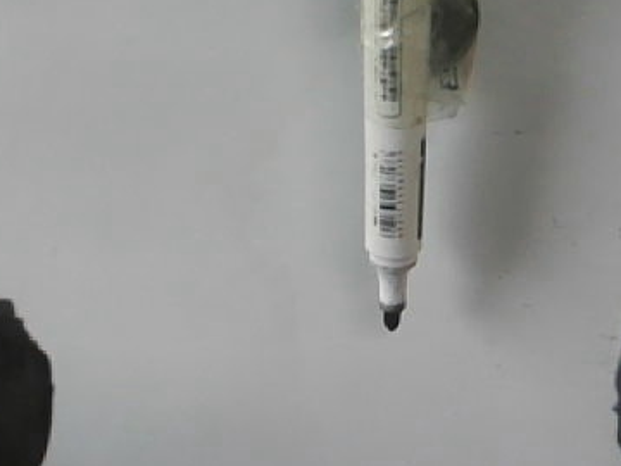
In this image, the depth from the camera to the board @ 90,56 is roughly 23 centimetres.
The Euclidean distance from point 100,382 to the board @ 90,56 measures 11 centimetres.
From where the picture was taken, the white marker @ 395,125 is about 20 centimetres away.
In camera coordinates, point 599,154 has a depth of 22 centimetres.
